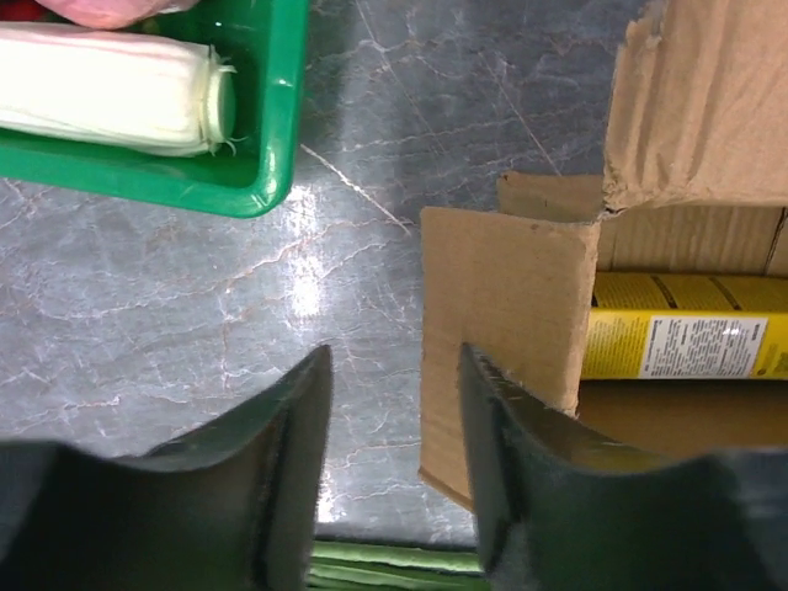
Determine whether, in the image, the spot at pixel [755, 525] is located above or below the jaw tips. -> The spot at pixel [755, 525] appears below the jaw tips in the image.
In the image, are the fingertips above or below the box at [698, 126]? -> The fingertips appear below the box at [698, 126] in the image.
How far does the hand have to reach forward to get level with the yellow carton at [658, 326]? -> About 5.2 centimetres, forward only.
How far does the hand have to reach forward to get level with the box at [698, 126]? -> About 1.4 centimetres, forward only.
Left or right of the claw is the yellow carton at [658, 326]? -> Right, that's it.
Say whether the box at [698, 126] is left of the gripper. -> No.
